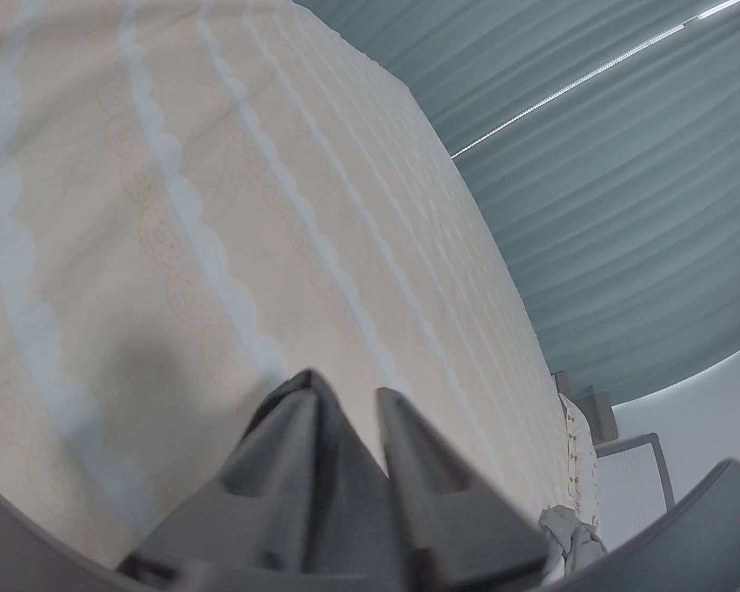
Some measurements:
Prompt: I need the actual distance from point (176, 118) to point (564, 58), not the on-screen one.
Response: 1455 millimetres.

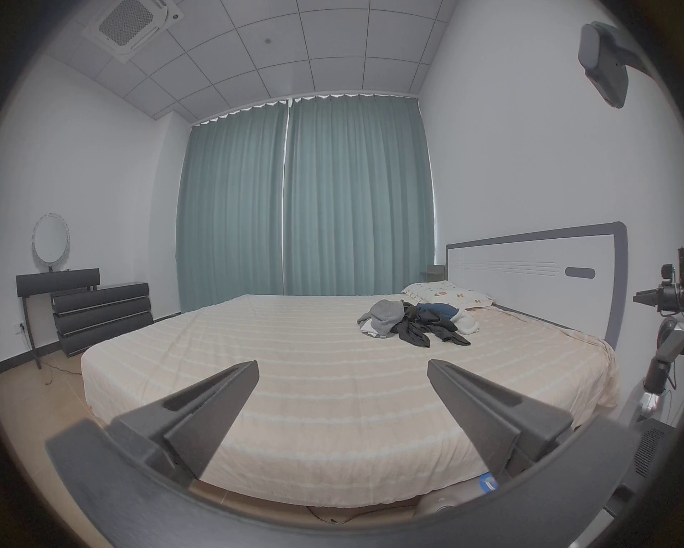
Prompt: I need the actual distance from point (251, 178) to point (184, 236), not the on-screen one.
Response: 1224 millimetres.

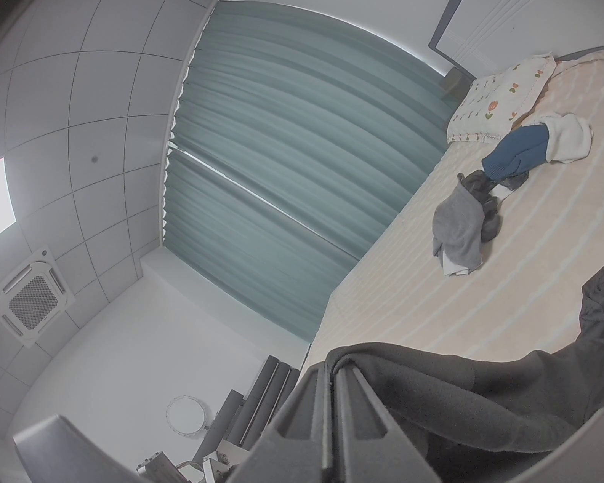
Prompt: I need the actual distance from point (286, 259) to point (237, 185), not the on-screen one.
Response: 941 millimetres.

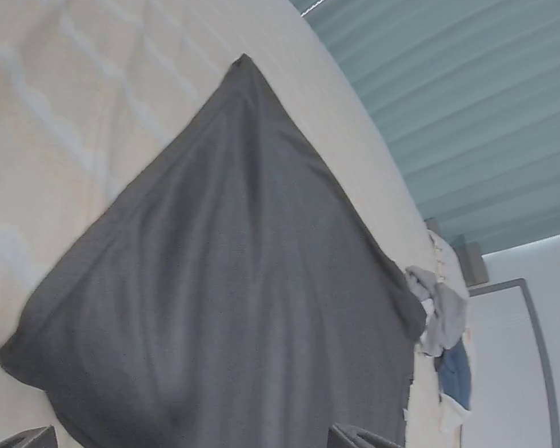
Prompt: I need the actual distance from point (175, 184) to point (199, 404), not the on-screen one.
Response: 148 millimetres.

